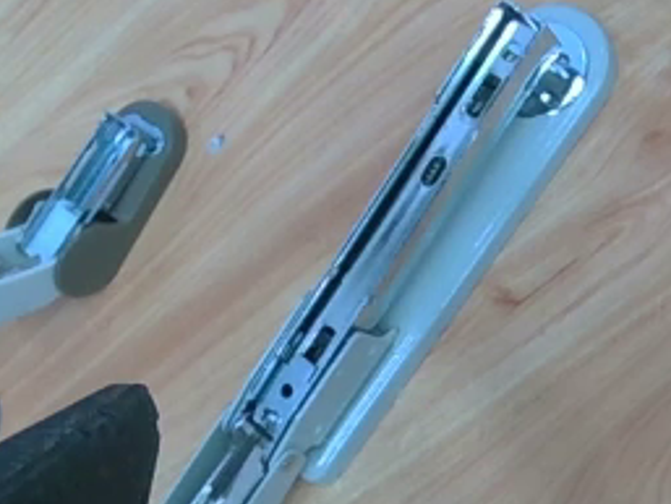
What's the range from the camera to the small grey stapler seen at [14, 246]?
about 32.8 centimetres
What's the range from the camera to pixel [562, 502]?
about 26.6 centimetres
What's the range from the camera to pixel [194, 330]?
about 32.6 centimetres
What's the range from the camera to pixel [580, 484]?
about 26.5 centimetres
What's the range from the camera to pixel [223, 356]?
about 32.0 centimetres
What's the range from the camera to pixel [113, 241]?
about 33.5 centimetres
